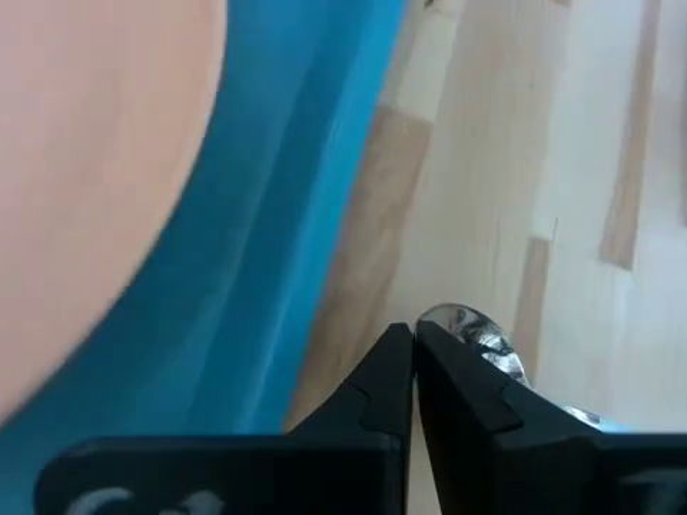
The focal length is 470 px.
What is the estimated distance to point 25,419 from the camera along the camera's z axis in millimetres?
114

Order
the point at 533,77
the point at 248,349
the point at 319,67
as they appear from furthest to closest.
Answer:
the point at 533,77
the point at 319,67
the point at 248,349

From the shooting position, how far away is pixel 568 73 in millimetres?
174

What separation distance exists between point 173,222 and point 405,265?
0.068m

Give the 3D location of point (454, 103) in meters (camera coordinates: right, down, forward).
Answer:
(0.039, -0.053, 0.159)

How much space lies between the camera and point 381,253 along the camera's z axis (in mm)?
142

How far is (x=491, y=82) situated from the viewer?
165 mm

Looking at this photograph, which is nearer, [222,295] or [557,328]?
[222,295]

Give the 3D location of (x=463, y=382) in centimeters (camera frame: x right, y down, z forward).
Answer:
(1.9, 2.0, 7.3)

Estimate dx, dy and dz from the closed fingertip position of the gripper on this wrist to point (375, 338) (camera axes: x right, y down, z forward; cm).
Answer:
(-0.7, 0.4, 2.8)

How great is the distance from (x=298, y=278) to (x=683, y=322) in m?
0.143

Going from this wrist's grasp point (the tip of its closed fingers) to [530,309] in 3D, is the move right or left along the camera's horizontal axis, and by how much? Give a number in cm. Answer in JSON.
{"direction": "right", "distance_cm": 4.6}

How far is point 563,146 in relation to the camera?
0.166 meters

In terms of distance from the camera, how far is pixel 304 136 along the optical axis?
13.9cm

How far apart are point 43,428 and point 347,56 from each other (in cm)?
13.1

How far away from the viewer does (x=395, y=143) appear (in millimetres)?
151

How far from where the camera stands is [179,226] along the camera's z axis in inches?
5.11

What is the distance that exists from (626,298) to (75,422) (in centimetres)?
17.4

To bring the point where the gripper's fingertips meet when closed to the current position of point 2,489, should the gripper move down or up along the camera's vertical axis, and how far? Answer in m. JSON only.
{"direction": "down", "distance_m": 0.034}

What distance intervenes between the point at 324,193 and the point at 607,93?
0.415 ft

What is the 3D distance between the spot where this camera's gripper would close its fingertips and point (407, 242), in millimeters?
44

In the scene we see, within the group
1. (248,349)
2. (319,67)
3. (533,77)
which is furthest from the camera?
(533,77)

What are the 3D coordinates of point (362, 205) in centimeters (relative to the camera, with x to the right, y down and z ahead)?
(0.6, -1.6, 14.4)

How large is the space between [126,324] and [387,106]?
0.102 meters

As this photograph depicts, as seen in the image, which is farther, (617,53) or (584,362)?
(617,53)

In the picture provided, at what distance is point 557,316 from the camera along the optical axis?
0.152 meters

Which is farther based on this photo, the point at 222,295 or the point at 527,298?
the point at 527,298
